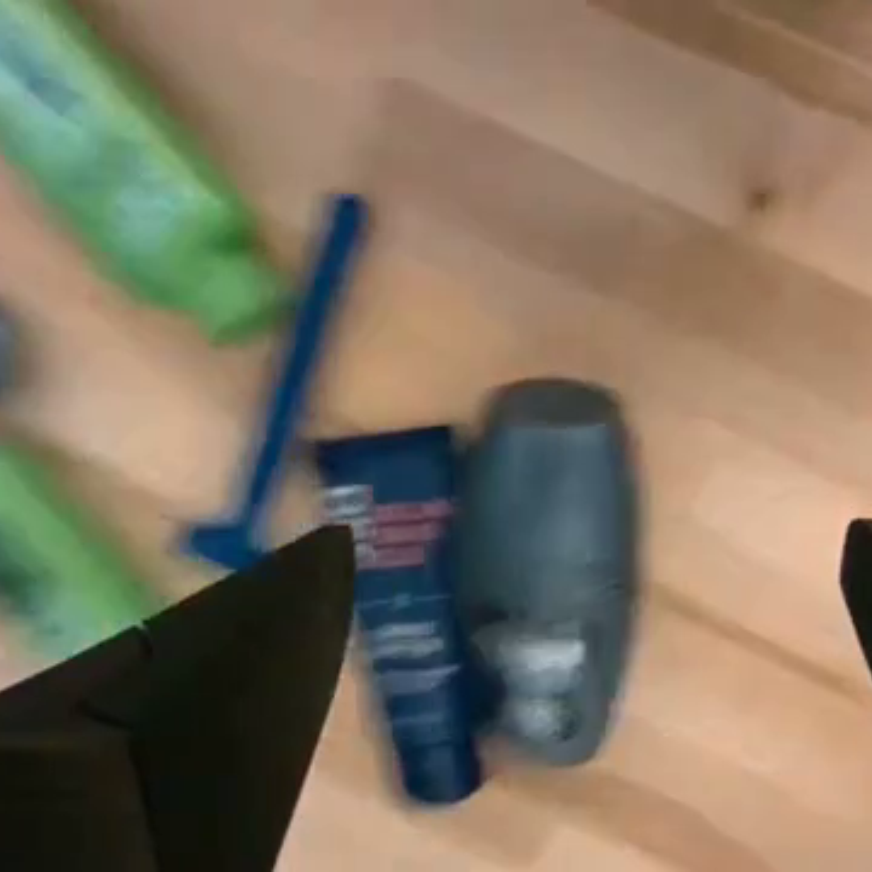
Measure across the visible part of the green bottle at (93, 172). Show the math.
Real size ≈ 3.3 cm
Edges: (56, 207), (160, 112)
Size in the image = √((160 − 56)² + (207 − 112)²) = 141 px
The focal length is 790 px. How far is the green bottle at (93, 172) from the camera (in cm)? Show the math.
Depth = focal length × real size / size in the image = 790 × 3.3 / 141 = 18.5 cm
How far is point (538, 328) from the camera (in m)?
0.201
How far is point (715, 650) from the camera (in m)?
0.221
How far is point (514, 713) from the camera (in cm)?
20.3
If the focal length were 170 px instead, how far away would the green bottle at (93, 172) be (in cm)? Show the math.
Depth = focal length × real size / size in the image = 170 × 3.3 / 141 = 4.0 cm
